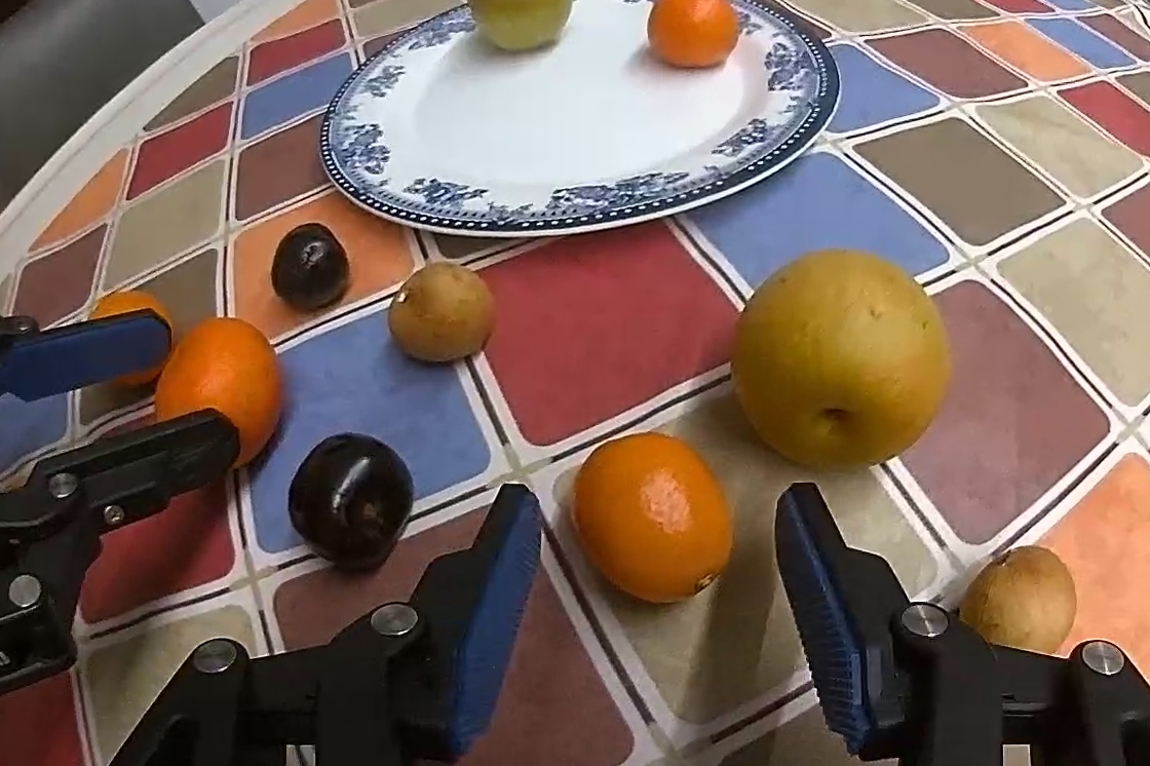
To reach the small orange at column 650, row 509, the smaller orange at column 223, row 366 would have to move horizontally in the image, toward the right.
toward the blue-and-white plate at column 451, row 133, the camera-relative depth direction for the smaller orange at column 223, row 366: farther
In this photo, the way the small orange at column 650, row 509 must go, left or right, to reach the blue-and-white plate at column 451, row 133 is left.
